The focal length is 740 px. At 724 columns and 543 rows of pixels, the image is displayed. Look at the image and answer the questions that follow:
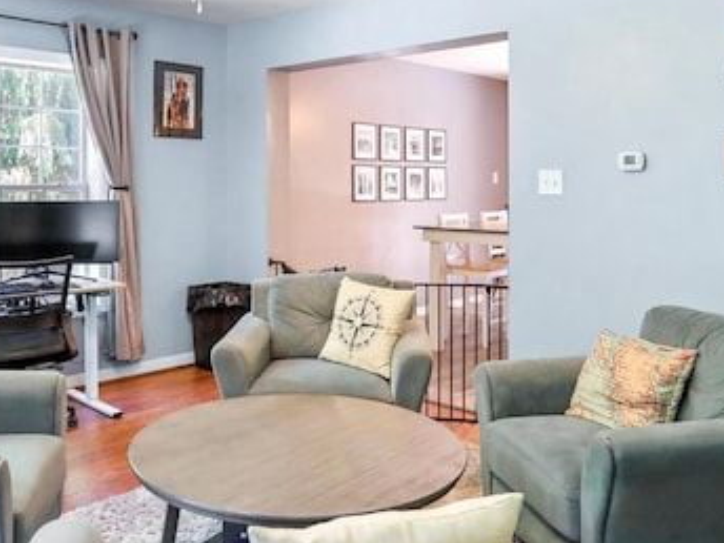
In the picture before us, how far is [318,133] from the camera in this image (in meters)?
6.42

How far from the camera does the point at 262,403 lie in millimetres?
2911

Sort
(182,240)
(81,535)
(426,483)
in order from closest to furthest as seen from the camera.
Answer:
(81,535) → (426,483) → (182,240)

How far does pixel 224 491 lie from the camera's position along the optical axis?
2.10m

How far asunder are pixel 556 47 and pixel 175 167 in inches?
108

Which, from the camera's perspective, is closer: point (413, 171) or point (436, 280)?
point (436, 280)

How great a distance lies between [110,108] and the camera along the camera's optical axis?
464 centimetres

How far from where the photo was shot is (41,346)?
3.70 m

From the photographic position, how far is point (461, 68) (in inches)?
314

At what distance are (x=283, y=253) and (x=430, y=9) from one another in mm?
2130

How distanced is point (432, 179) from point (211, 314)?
346cm

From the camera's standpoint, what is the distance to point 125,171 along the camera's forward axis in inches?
188

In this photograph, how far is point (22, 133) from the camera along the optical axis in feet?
14.6

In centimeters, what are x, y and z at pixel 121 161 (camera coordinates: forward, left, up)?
(474, 161, 74)

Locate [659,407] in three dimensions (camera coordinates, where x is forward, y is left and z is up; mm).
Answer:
(2720, -1002, -450)

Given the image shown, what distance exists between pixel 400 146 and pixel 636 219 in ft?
12.8

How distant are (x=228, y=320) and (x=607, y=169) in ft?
9.01

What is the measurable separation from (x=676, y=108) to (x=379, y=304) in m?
1.65

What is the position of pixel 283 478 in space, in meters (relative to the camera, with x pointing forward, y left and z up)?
(2.21, 0.24, -0.60)

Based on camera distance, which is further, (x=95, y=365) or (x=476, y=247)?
(x=476, y=247)

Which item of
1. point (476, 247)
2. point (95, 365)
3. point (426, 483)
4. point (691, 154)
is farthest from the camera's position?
point (476, 247)

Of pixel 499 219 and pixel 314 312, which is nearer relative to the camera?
pixel 314 312

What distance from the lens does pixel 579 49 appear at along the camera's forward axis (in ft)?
12.4
